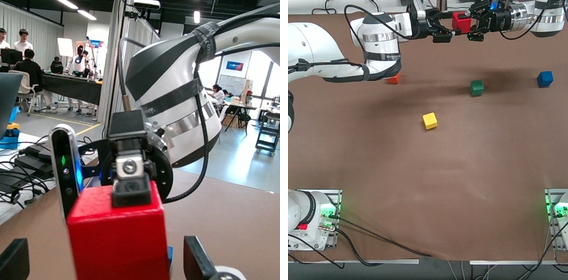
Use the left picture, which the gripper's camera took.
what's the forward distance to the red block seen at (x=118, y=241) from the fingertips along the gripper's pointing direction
1.7 cm
